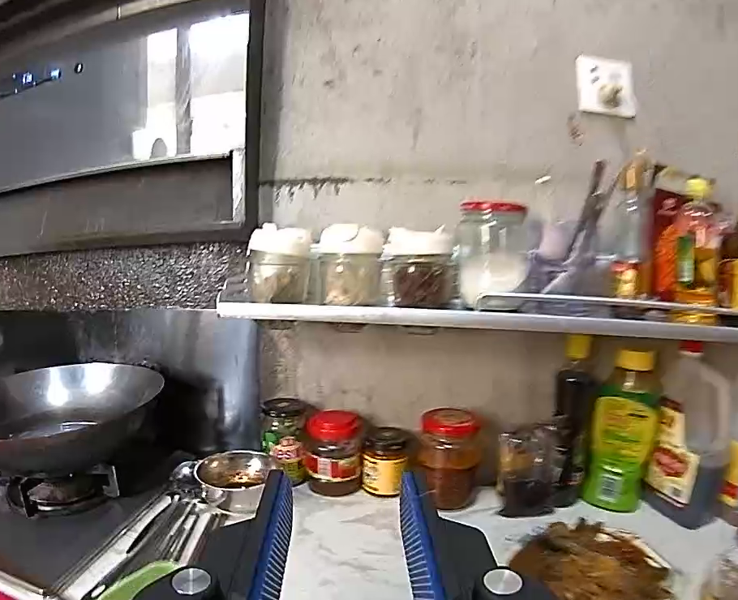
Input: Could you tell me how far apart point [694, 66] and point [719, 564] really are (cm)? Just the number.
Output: 70.8
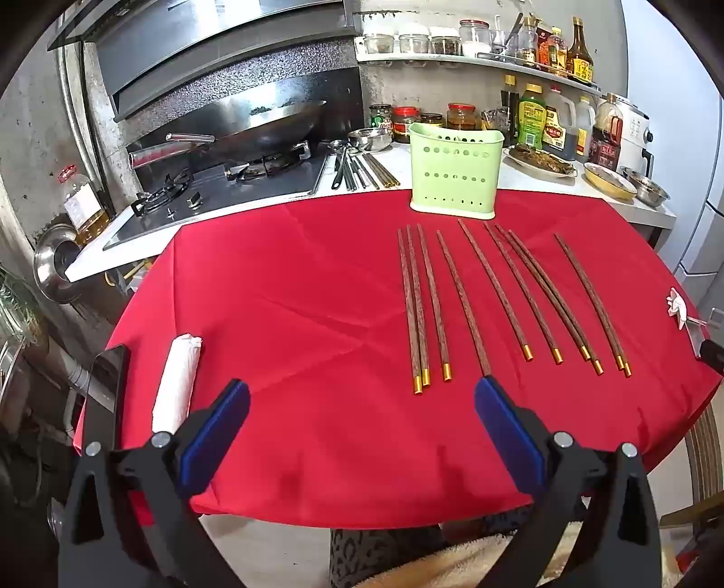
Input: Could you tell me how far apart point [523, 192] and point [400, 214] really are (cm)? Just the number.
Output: 28.1
